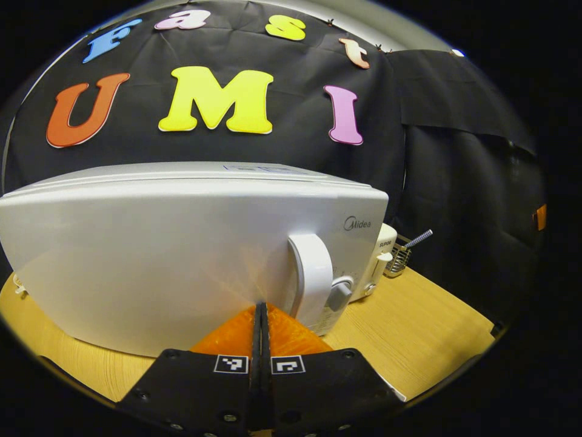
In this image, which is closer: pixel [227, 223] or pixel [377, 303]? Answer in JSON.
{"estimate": "pixel [227, 223]"}

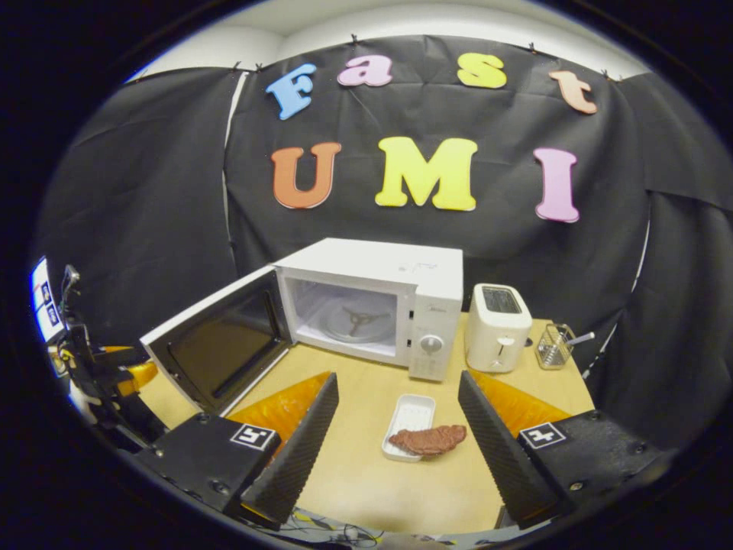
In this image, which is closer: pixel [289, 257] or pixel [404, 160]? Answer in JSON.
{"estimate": "pixel [289, 257]"}

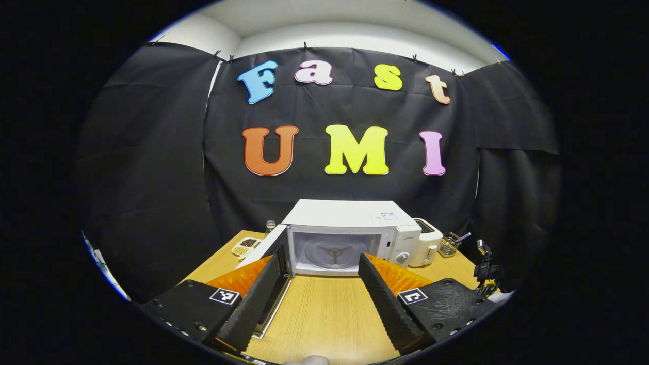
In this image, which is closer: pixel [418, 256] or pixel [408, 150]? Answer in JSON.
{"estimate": "pixel [418, 256]"}

